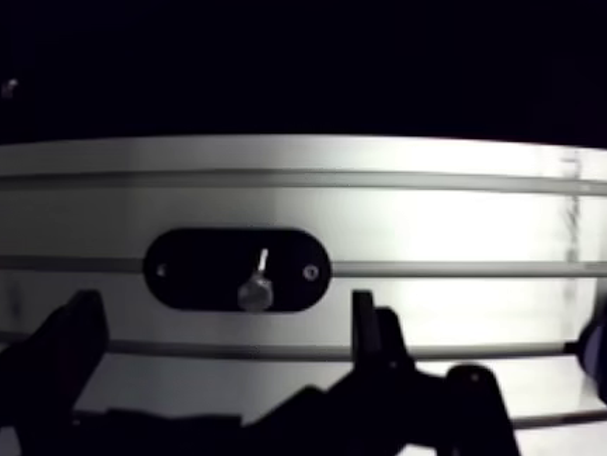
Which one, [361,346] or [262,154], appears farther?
[262,154]

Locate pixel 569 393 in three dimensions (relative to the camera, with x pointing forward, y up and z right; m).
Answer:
(0.304, -0.106, 0.171)

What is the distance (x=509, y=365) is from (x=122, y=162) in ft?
0.852

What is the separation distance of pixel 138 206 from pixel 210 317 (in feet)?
0.249

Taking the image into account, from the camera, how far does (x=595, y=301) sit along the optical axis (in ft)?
0.979

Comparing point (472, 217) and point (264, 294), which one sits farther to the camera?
point (472, 217)

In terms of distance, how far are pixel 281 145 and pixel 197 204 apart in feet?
0.188

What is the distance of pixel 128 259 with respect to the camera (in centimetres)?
30.9

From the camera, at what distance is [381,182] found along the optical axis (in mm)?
301

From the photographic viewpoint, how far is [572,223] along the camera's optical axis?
29.3 centimetres

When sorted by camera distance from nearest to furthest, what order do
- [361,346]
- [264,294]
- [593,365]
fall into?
1. [361,346]
2. [264,294]
3. [593,365]

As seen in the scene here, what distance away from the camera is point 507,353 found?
0.309 meters

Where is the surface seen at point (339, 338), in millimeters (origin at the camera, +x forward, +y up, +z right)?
(303, -63, 20)

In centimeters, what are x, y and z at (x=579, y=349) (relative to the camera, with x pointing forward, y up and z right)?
(29.9, -7.5, 17.2)

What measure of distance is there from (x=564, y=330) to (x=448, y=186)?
11.6 cm

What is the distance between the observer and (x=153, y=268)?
292mm

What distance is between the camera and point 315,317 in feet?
0.993

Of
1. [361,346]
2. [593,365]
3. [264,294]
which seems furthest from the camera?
[593,365]

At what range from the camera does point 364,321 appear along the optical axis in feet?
0.479

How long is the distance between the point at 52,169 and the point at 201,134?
3.77 inches

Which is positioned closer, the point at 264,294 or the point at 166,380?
the point at 264,294

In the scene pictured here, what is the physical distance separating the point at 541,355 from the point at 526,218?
8.8cm

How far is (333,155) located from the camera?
0.965 feet
